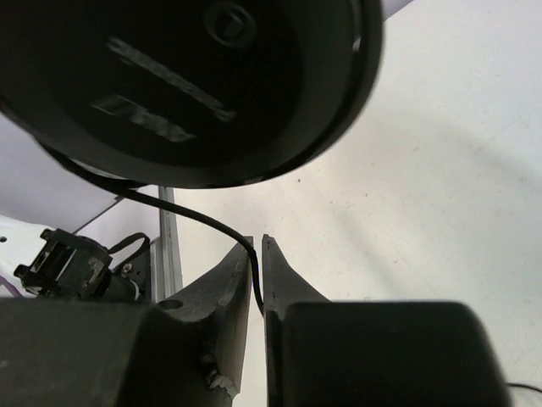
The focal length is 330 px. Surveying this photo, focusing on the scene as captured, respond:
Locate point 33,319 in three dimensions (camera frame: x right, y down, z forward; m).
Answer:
(-0.023, 0.011, 0.032)

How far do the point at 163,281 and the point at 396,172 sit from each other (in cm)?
34.9

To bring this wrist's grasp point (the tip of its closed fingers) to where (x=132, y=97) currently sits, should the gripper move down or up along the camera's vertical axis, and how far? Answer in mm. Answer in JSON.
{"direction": "up", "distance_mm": 40}

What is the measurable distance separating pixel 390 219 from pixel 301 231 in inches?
4.18

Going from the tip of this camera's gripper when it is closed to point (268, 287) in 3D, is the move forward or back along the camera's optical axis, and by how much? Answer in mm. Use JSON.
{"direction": "back", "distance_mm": 60}

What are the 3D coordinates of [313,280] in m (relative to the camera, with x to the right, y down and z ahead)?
(0.045, 0.076, 0.353)

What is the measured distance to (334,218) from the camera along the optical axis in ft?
1.282

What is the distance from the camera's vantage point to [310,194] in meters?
0.435

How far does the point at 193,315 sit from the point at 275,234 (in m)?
0.358

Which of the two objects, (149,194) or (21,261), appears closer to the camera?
(21,261)

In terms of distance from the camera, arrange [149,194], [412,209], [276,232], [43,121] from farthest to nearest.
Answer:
[149,194] → [276,232] → [412,209] → [43,121]

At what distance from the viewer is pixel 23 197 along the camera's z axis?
2.153 feet

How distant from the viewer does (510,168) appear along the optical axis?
0.318 metres

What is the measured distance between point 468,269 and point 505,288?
0.030 metres

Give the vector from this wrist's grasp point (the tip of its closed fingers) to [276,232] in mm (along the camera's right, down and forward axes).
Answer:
(13, 14, 274)

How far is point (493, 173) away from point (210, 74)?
345 millimetres

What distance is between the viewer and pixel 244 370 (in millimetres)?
330

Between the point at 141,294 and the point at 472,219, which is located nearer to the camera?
the point at 472,219

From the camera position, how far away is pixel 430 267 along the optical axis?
0.299m

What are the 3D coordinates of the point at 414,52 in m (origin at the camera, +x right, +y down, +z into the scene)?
(0.222, -0.240, 0.509)

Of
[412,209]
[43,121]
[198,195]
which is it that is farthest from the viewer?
[198,195]

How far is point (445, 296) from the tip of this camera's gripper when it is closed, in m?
0.209

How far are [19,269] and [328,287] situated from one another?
329 millimetres

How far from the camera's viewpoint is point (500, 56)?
412 mm

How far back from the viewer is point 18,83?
62mm

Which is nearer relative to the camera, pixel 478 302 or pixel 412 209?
pixel 478 302

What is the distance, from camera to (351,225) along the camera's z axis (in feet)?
1.221
